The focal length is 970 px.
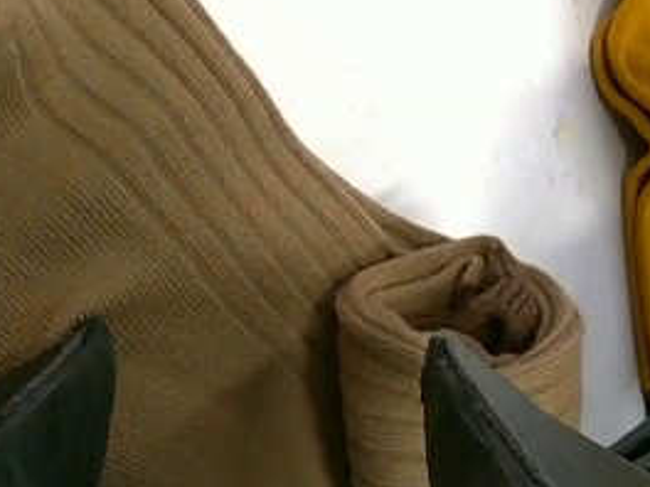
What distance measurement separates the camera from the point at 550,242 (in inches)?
10.86

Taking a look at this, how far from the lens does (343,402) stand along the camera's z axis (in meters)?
0.18

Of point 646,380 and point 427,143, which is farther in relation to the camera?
point 646,380

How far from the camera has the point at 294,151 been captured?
18.3cm

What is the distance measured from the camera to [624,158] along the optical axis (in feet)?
1.05

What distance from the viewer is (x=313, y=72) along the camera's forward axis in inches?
8.16

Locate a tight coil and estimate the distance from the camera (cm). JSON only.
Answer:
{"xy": [395, 439], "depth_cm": 17.0}

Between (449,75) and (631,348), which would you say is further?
(631,348)

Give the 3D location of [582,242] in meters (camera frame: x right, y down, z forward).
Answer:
(0.077, 0.000, 0.292)

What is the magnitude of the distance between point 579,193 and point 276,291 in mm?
149

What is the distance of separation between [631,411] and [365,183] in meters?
0.14

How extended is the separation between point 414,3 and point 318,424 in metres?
0.11

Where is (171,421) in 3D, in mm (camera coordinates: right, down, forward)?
(-26, 30, 161)

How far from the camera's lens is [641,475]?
9.3 cm

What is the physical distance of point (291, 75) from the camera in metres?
0.20

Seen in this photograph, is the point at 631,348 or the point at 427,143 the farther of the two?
the point at 631,348

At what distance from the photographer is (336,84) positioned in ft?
0.70
